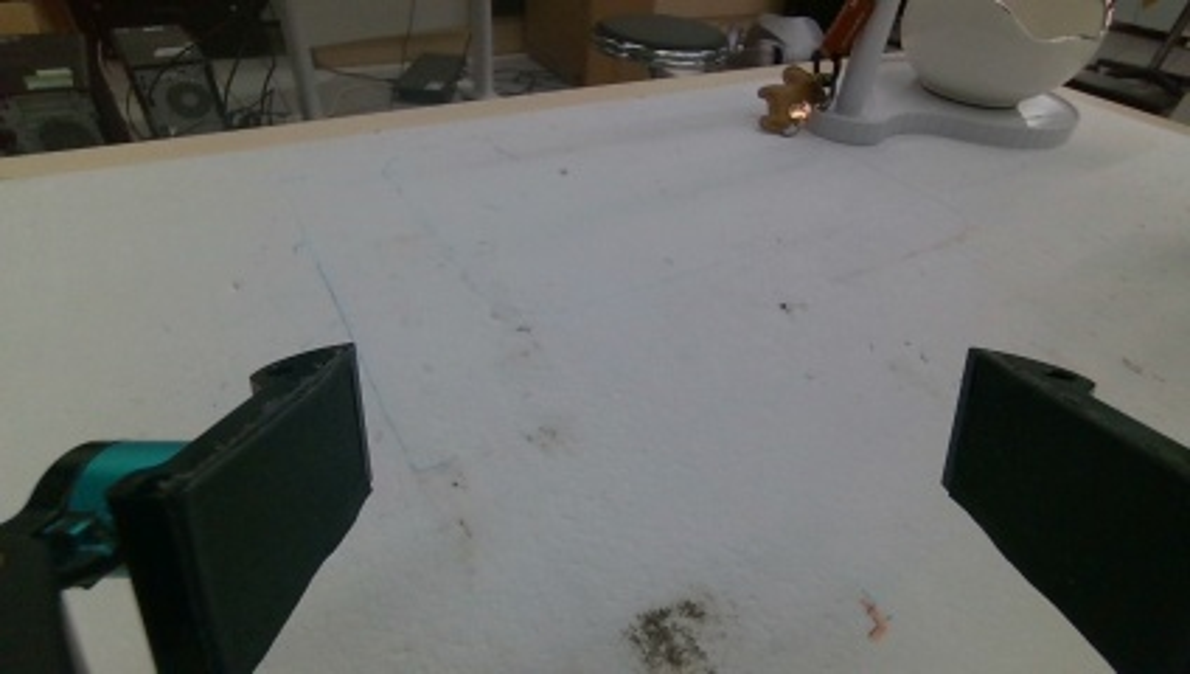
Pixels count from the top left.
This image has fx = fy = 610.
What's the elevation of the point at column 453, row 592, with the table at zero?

About 0.0 cm

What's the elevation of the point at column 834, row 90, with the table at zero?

About 2.6 cm

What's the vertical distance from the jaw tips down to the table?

About 8.0 cm

